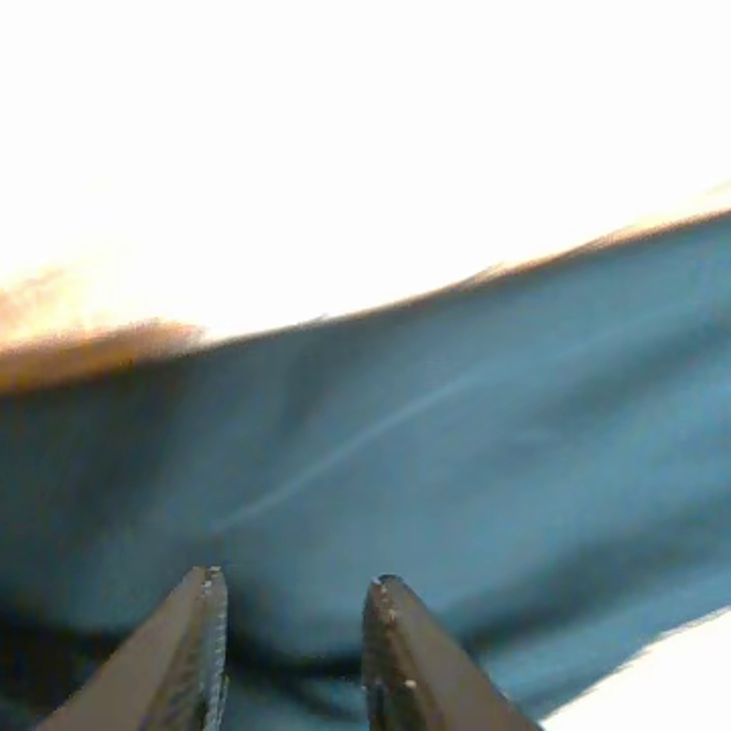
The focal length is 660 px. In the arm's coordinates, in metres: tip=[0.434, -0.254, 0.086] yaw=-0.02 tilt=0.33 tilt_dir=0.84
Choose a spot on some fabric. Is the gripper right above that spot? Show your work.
Fabric: pixel (602, 437)
Where the gripper would land: (224, 420)
Error right in the image ≈ 0.121 m
Error up in the image ≈ -0.013 m
Image right, in the arm's axes = (cos(yaw), sin(yaw)) = (cos(-0.02), sin(-0.02)) = (1.000, -0.020)
Image up, in the arm's axes = (-sin(yaw), cos(yaw)) = (0.020, 1.000)
Move = error right × image right + error up × image up = 0.121 × (1.000, -0.020) + (-0.013) × (0.020, 1.000) = (0.121, -0.015) m
New position = tip + move = (0.434, -0.254) + (0.121, -0.015) = (0.555, -0.269) m
Length of the move = √(0.121² + (-0.015)²) = 0.122 m
Lined up (within 0.02 m)? 0.122 ≥ 0.02, so no
